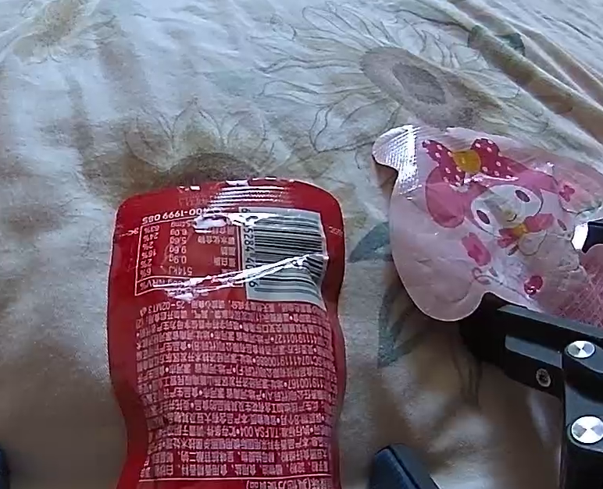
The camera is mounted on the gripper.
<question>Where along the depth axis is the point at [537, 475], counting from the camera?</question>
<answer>0.099 metres</answer>
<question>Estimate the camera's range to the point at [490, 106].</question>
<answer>0.195 metres</answer>
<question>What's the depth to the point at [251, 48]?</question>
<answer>0.179 metres</answer>
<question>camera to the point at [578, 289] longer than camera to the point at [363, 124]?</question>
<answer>No</answer>
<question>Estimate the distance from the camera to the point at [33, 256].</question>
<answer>0.102 metres</answer>
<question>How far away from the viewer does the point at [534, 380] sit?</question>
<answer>0.107 metres</answer>
